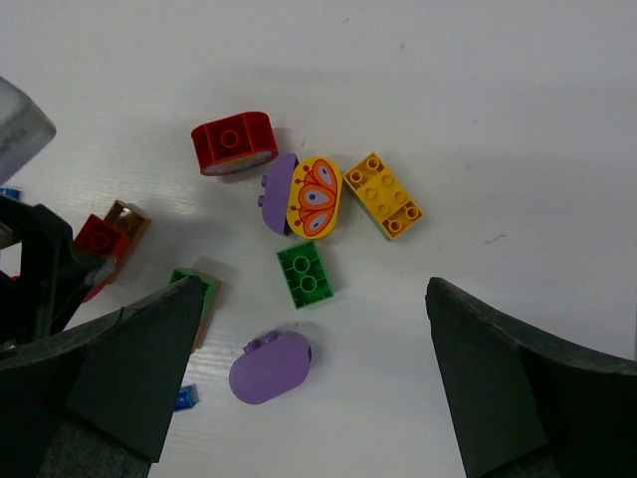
**What's the z-distance of the surface at [187, 293] from the camera? [millimeters] A rough figure will do.**
It's 135 mm away.

**What's the distance from my viewpoint to the surface at [471, 371]? [millimeters] A rough figure will do.**
102 mm, roughly.

**the depth at the surface at [575, 317]? [millimeters] A rough figure will do.**
Roughly 321 mm from the viewpoint.

**Distance between the surface at [471, 371] and the surface at [187, 293] please
[millimeters] A rough figure will do.**
94 mm

**how far away is the surface at [392, 182] from the camera in this shot
[millimeters] A rough figure will do.**
The depth is 302 mm.

**What's the depth of the surface at [331, 50] in this frame? [millimeters] A rough figure will do.**
Close to 337 mm.

